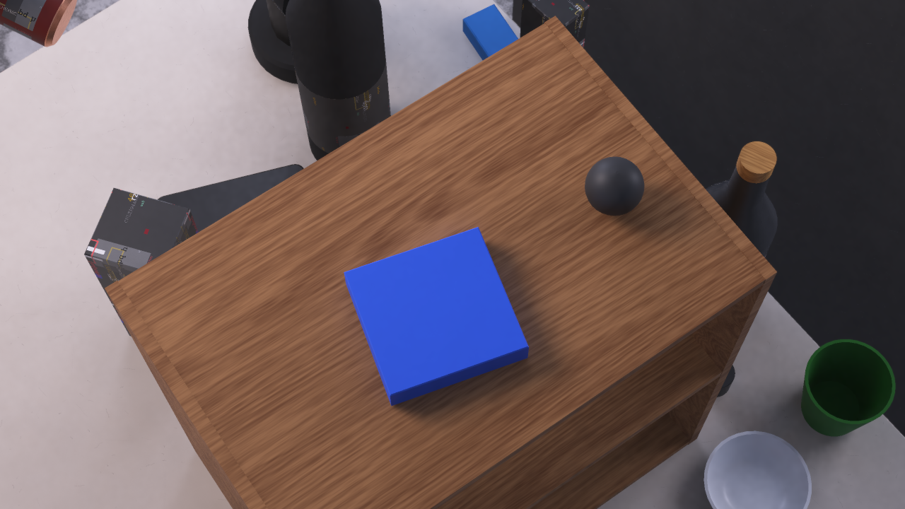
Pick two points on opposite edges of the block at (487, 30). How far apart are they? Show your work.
Real size ~ 4.4 cm
Edge pixels: (471, 42), (504, 19)
Apparent size = sqrt((504 - 471)**2 + (42 - 19)**2) = 40 px
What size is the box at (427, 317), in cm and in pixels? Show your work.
Real size ~ 10.2 cm
Edge pixels: (367, 339), (505, 290)
Apparent size = sqrt((505 - 367)**2 + (339 - 290)**2) = 146 px
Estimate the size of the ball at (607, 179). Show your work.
Real size ~ 4.2 cm
Edge pixels: (593, 165), (635, 207)
Apparent size = sqrt((635 - 593)**2 + (207 - 165)**2) = 59 px
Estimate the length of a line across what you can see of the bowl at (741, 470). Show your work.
Real size ~ 9.6 cm
Edge pixels: (705, 470), (807, 470)
Apparent size = 807 - 705 = 102 px
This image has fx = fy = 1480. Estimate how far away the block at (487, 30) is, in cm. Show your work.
Distance from the camera = focal length * real size / apparent size = 1480 * 4.4 / 40 = 162.8 cm
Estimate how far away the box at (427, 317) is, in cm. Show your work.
Distance from the camera = focal length * real size / apparent size = 1480 * 10.2 / 146 = 103.4 cm
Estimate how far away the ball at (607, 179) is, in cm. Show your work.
Distance from the camera = focal length * real size / apparent size = 1480 * 4.2 / 59 = 105.4 cm
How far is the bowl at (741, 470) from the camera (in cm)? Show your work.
Distance from the camera = focal length * real size / apparent size = 1480 * 9.6 / 102 = 139.3 cm
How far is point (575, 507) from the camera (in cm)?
138.5
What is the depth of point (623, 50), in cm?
206.5
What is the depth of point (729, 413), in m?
1.433
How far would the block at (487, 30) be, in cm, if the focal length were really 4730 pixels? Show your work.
Distance from the camera = focal length * real size / apparent size = 4730 * 4.4 / 40 = 520.3 cm
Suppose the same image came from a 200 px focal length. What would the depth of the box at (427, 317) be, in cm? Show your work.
Distance from the camera = focal length * real size / apparent size = 200 * 10.2 / 146 = 14.0 cm
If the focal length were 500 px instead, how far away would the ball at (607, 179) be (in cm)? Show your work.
Distance from the camera = focal length * real size / apparent size = 500 * 4.2 / 59 = 35.6 cm
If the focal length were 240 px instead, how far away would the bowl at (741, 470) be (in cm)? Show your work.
Distance from the camera = focal length * real size / apparent size = 240 * 9.6 / 102 = 22.6 cm
